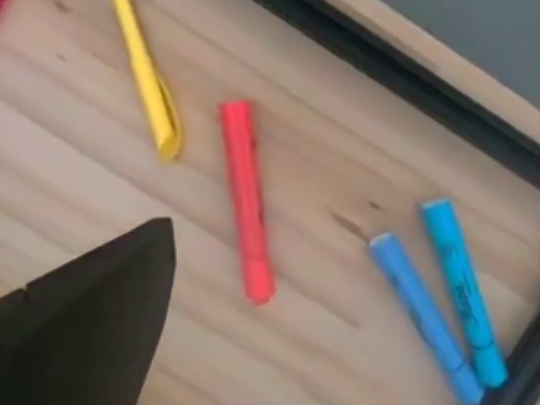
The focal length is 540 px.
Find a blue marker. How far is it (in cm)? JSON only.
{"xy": [392, 260], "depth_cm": 32.0}
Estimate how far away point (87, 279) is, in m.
0.076
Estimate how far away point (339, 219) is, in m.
0.332
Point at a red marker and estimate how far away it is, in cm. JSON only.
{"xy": [237, 124], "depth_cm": 31.0}
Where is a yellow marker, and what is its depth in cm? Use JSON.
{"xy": [152, 87], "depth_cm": 31.4}
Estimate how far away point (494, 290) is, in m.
0.340
